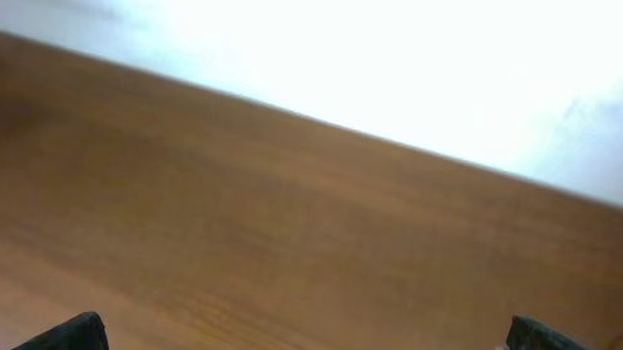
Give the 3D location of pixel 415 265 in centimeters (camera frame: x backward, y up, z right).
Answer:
(-63.3, -14.1, 16.1)

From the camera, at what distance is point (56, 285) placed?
2.012 ft

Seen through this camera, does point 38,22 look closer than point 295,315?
No

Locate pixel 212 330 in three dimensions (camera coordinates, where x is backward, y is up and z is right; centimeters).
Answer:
(-57.7, -22.2, -14.1)

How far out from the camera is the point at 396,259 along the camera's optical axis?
0.64 m

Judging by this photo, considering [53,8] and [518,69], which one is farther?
[53,8]

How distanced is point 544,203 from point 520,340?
704 millimetres

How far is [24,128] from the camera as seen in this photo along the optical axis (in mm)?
793

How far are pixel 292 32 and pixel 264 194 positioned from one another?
0.879 feet

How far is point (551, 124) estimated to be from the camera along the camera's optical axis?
61.8 centimetres

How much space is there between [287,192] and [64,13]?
23.00 inches

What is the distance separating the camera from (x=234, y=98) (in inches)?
32.94

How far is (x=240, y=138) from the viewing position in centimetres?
77.6

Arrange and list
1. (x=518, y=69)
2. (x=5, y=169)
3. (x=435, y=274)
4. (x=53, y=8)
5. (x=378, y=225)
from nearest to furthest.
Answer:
(x=518, y=69) → (x=435, y=274) → (x=378, y=225) → (x=5, y=169) → (x=53, y=8)

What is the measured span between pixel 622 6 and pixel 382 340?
1.629ft

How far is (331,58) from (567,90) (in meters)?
0.34

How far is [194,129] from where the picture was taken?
2.588ft

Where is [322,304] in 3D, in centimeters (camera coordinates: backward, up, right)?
(-59.9, -19.2, 1.7)

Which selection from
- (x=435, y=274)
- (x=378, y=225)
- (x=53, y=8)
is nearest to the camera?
(x=435, y=274)

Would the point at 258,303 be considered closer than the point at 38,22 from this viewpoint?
Yes

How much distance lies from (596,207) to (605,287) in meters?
0.14

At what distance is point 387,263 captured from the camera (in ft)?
2.09

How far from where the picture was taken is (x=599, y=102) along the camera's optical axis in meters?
0.56
